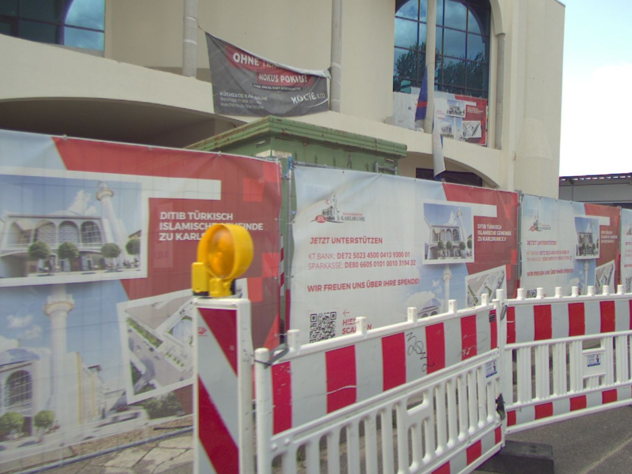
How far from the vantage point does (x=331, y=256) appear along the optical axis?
4143 millimetres

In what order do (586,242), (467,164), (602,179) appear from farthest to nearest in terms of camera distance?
(602,179) → (467,164) → (586,242)

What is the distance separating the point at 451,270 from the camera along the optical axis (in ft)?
16.7

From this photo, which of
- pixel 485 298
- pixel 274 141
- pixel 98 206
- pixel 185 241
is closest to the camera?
pixel 98 206

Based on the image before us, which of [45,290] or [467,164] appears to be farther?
[467,164]

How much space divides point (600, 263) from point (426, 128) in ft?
31.2

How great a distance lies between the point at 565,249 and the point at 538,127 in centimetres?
1567

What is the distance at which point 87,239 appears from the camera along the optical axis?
9.96ft

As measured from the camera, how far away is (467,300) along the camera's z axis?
17.3 ft

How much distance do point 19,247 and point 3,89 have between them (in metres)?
7.58

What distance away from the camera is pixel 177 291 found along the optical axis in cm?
335

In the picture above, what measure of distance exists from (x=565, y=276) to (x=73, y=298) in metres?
6.17

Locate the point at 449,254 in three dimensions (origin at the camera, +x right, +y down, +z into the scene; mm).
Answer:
(1363, 168, 5059)

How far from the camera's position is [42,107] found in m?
12.7

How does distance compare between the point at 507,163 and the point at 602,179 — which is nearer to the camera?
the point at 507,163

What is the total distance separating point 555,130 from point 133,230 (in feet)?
76.0

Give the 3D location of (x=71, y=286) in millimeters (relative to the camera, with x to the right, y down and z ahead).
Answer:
(-1402, 271, 2985)

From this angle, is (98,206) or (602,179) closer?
(98,206)

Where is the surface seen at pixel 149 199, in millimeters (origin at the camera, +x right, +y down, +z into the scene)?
(-1043, -227, 3239)

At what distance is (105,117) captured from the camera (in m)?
13.7

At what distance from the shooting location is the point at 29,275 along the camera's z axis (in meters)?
2.87

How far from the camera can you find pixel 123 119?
13.9m

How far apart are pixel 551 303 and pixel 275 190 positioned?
463 cm
